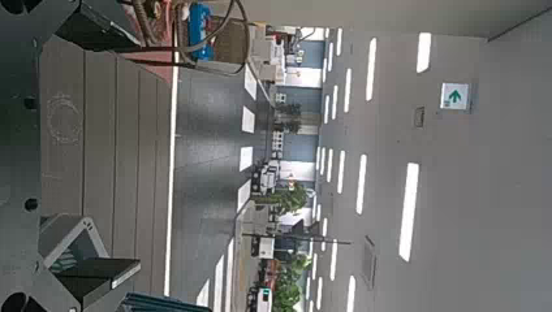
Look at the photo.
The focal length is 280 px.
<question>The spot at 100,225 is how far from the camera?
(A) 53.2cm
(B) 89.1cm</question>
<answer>A</answer>
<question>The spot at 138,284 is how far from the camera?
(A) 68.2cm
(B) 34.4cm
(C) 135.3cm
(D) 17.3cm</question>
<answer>A</answer>
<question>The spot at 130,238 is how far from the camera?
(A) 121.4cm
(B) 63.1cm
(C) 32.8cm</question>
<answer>B</answer>
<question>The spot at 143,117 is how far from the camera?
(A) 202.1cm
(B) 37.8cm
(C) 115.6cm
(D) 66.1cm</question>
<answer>D</answer>
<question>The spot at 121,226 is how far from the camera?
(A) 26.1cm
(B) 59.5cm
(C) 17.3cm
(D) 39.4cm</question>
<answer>B</answer>
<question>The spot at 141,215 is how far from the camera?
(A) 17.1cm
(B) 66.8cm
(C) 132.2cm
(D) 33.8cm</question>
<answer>B</answer>
